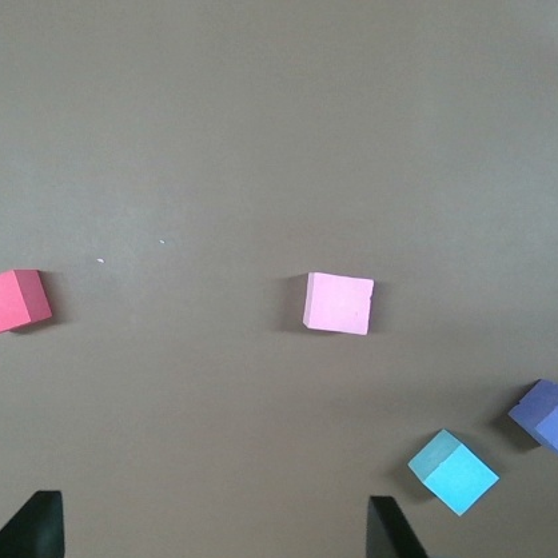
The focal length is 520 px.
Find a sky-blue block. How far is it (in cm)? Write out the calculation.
Location: (447, 467)
Endpoints: (434, 491), (470, 452)
Size in the image = √((470 − 434)² + (491 − 452)²) = 53 px
Real size ≈ 5.9 cm
Distance from the camera = focal length × real size ÷ size in the image = 520 × 5.9 ÷ 53 = 57.9 cm
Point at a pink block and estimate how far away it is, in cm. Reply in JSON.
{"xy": [8, 301], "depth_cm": 57.0}
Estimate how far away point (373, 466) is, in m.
0.630
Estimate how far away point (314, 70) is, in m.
0.585
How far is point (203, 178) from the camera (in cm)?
60.0
